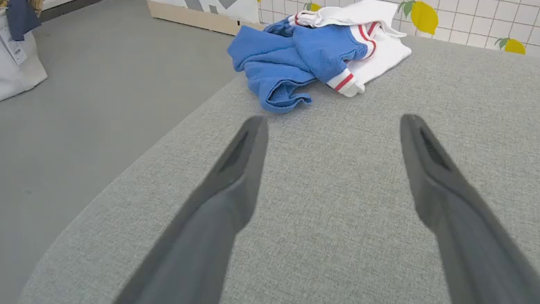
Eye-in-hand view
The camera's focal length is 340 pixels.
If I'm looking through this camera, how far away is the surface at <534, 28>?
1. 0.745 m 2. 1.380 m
1. 0.745 m
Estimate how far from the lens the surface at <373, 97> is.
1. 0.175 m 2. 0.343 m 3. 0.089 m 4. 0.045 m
2. 0.343 m
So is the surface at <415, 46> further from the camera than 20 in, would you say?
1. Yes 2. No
2. No
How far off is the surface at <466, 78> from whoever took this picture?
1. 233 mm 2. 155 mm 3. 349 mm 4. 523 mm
3. 349 mm
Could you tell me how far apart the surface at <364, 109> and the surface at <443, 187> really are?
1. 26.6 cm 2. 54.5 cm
1. 26.6 cm
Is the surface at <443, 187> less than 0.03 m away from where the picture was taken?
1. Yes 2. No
2. No
